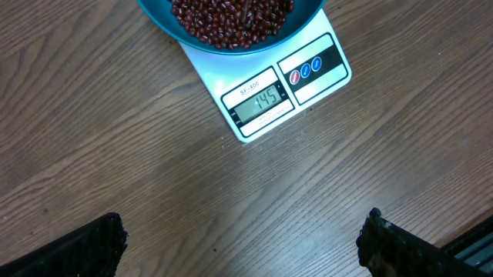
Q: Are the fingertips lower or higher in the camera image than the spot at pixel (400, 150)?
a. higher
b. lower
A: b
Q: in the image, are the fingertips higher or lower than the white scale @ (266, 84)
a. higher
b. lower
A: b
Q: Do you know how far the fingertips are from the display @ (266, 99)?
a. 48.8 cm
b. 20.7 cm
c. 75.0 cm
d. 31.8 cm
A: b
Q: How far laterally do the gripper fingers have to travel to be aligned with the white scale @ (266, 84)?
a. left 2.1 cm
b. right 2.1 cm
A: b
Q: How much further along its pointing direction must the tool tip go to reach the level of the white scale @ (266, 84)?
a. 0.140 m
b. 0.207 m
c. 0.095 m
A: b
